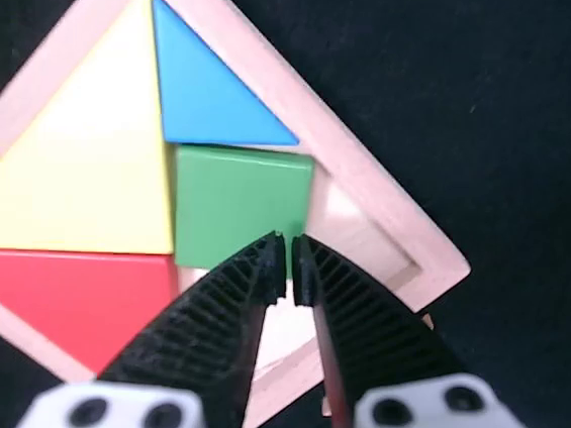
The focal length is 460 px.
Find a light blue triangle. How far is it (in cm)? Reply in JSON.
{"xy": [208, 89], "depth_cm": 11.7}
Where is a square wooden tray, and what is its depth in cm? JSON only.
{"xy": [404, 226], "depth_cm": 13.3}
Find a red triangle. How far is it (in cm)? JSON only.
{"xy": [81, 301], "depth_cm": 13.8}
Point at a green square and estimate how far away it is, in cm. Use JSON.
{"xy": [243, 200], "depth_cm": 12.7}
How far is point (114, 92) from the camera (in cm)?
11.8
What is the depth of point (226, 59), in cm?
11.5
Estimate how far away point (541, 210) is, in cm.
13.8
